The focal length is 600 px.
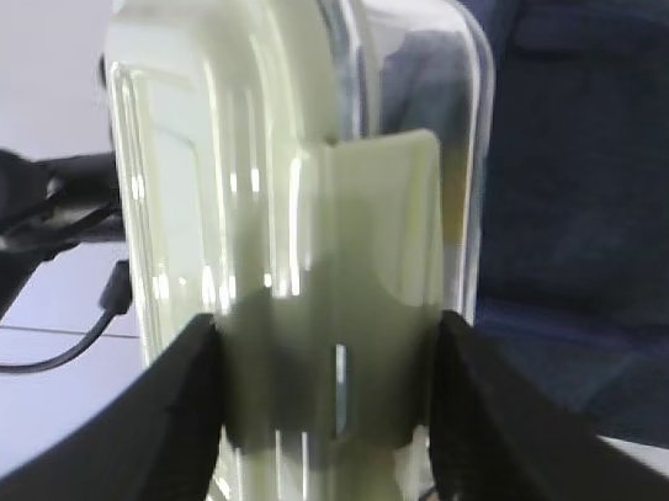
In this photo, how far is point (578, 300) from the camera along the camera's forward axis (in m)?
0.228

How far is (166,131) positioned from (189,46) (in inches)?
1.05

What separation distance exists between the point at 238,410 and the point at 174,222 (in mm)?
44

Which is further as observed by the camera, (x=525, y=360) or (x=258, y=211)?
(x=525, y=360)

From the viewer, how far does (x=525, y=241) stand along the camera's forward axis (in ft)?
0.760

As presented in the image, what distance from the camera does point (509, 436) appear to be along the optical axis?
7.8 centimetres

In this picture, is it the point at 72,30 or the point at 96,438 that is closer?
the point at 96,438

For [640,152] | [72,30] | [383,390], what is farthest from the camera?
[72,30]

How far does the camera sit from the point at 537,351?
238 millimetres

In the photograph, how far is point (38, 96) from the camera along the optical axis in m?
0.764

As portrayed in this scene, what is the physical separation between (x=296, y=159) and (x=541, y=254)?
16.4 centimetres

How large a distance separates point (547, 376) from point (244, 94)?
19.5cm

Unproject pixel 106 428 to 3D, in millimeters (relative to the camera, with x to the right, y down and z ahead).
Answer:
(-30, 23, 80)

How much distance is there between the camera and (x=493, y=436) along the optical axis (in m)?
0.080

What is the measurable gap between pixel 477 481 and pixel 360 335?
28 mm

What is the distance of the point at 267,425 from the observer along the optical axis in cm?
10.8

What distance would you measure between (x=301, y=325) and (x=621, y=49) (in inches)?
7.15

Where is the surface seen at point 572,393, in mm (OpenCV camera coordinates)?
(97, 58, 253)

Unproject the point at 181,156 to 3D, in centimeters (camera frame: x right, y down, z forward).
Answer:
(-3.1, -1.9, 12.1)

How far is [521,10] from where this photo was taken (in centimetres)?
22.2

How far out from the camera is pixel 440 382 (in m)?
0.106

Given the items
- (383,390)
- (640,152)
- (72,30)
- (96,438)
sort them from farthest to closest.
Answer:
(72,30), (640,152), (383,390), (96,438)
